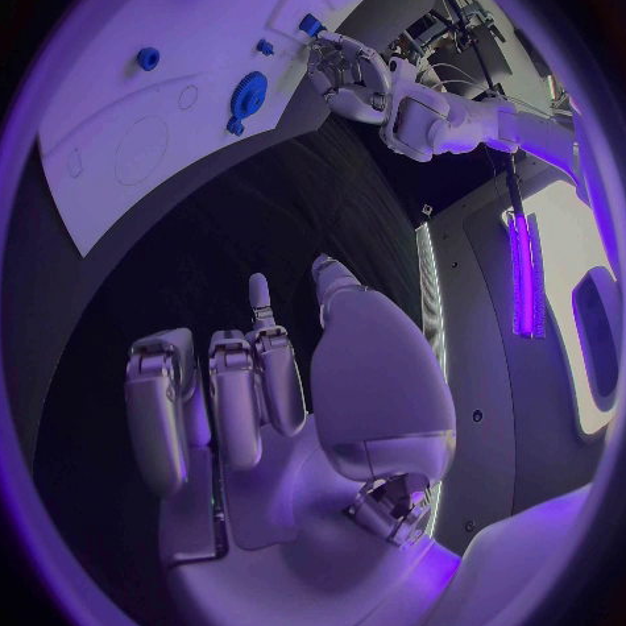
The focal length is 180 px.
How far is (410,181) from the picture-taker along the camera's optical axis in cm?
232.6

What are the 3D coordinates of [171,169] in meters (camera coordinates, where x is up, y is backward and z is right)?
(0.148, -0.155, -0.180)

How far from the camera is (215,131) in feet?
0.579

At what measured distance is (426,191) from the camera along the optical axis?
2.318m

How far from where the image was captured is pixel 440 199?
7.439 ft

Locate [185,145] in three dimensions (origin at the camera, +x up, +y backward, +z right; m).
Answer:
(0.168, -0.148, -0.157)

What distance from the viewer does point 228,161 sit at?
28.4cm

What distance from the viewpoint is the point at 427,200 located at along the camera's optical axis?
2.405 m

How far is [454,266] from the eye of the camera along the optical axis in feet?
5.772

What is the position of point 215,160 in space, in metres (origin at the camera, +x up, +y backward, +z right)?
(0.220, -0.245, -0.173)

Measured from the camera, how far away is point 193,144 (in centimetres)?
15.9

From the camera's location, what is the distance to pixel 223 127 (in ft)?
0.601
